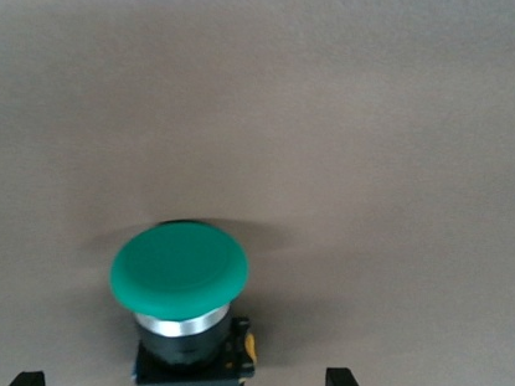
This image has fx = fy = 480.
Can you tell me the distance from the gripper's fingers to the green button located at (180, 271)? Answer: around 53 mm
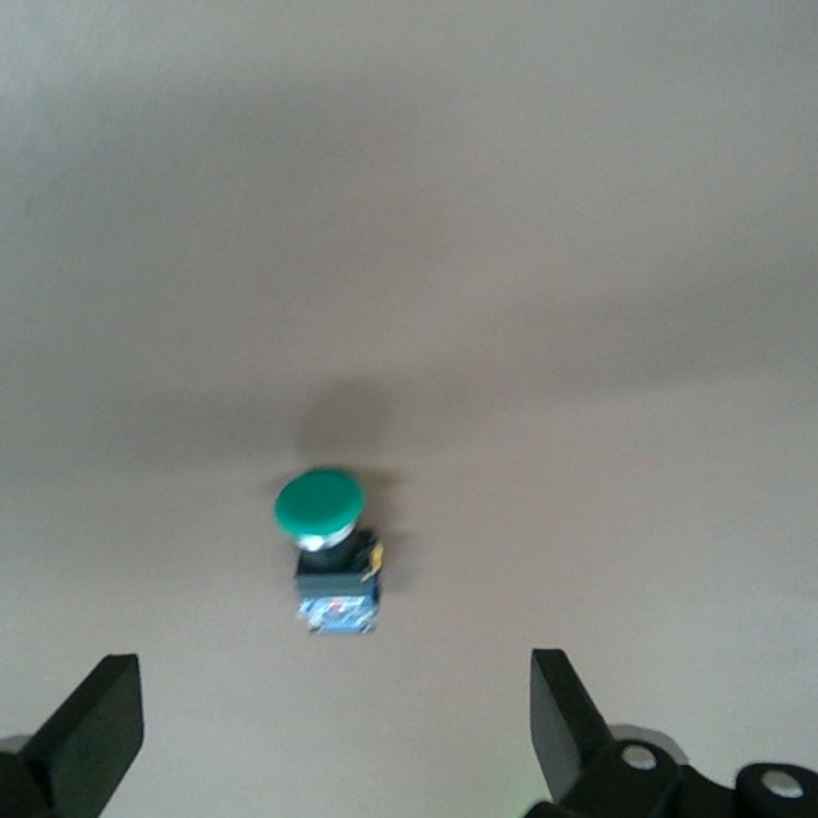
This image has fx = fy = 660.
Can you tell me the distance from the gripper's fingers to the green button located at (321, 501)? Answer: around 122 mm
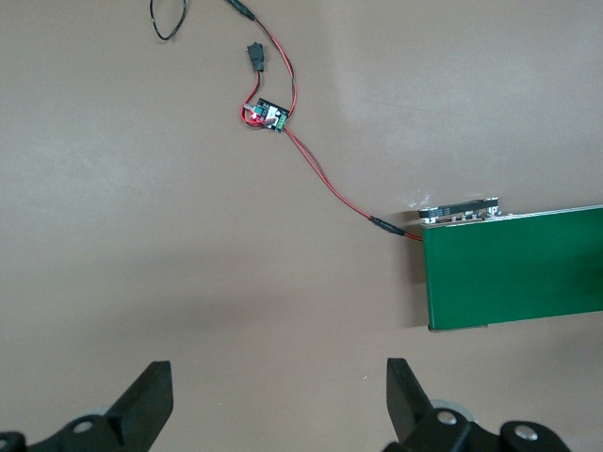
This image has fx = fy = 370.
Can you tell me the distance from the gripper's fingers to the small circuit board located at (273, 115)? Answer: around 442 mm
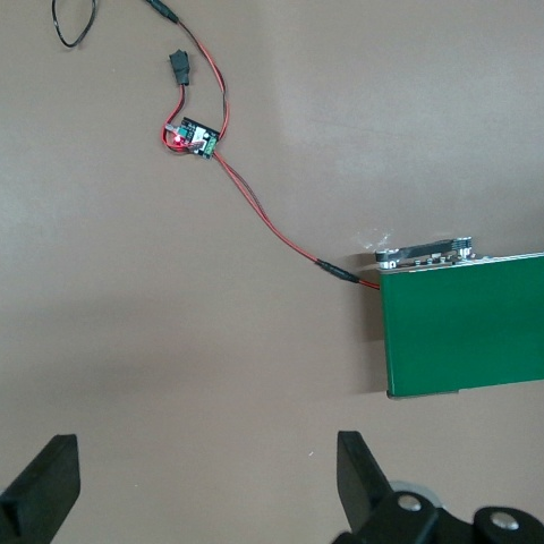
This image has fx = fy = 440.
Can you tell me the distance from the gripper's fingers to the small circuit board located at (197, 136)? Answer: around 443 mm
